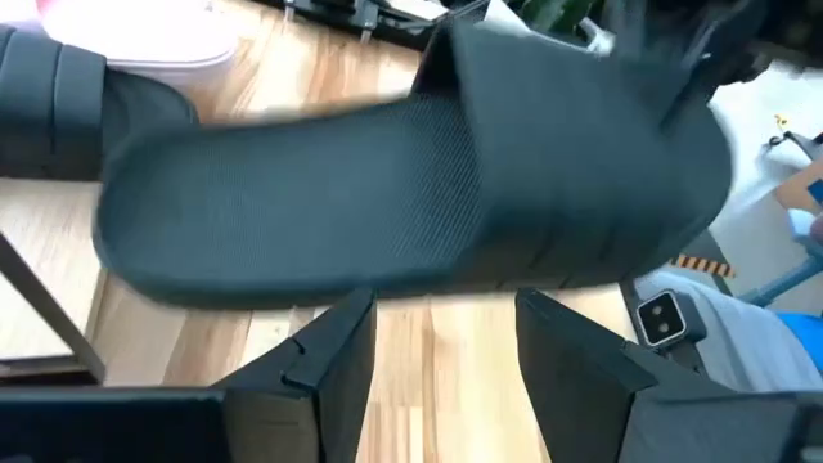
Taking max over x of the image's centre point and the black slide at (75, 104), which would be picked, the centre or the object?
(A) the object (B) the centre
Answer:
B
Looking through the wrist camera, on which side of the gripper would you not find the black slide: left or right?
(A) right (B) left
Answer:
A
